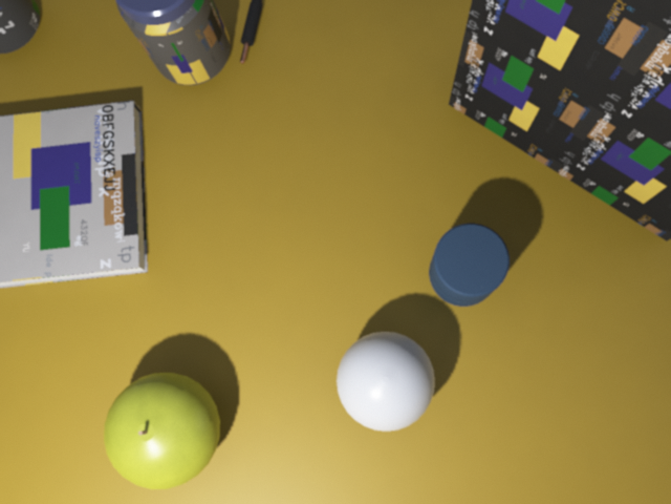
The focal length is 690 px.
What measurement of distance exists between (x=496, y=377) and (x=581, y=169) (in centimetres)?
16.2

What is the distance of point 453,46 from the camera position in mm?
556

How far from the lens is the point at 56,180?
1.751 feet

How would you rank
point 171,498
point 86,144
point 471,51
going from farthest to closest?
point 86,144
point 171,498
point 471,51

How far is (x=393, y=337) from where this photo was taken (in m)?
0.461

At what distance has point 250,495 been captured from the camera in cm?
49.5

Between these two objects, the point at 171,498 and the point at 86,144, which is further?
the point at 86,144

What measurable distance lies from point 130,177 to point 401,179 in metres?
0.209

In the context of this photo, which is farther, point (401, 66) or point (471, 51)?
point (401, 66)

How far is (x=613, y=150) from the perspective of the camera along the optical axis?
0.447 m

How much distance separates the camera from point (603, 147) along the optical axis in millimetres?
452

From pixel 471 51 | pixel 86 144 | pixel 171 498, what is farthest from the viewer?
pixel 86 144

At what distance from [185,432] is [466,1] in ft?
1.305

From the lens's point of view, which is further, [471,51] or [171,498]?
[171,498]

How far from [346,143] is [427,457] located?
24.5 centimetres

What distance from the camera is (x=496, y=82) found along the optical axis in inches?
18.38

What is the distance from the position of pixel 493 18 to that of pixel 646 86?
95mm

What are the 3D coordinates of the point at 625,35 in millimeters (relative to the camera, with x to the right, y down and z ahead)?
(145, -108, 345)

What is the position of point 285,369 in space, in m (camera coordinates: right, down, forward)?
(-0.037, 0.087, 0.512)

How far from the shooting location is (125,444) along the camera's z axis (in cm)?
44.0

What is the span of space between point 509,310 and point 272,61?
0.898ft

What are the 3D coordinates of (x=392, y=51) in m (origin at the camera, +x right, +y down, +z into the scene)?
(0.046, -0.162, 0.558)

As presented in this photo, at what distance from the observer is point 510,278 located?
20.25 inches
